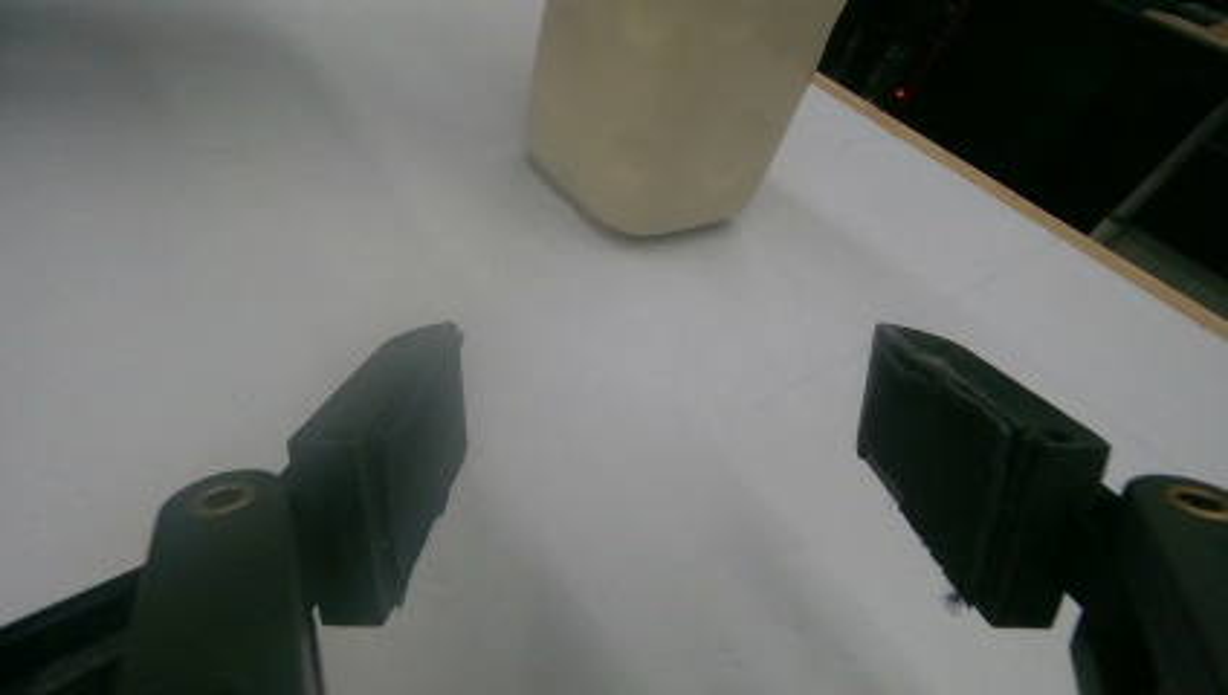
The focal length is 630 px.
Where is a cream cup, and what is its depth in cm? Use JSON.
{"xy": [667, 99], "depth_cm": 19.8}
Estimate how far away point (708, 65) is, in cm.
19.1
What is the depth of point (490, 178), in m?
0.248
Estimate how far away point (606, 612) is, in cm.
13.6
